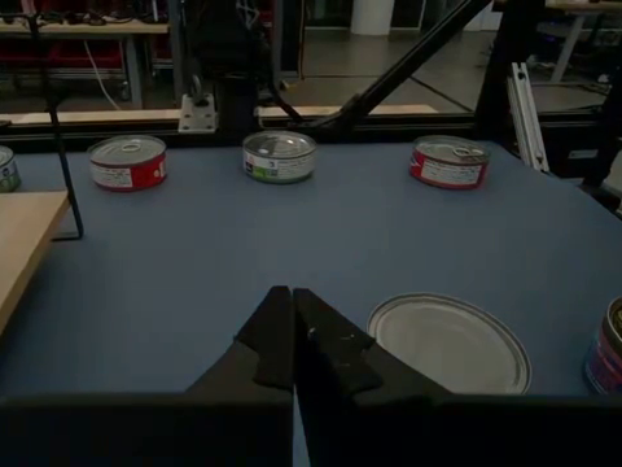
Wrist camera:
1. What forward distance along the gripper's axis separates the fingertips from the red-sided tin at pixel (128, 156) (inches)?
13.9
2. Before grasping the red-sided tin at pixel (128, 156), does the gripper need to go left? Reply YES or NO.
YES
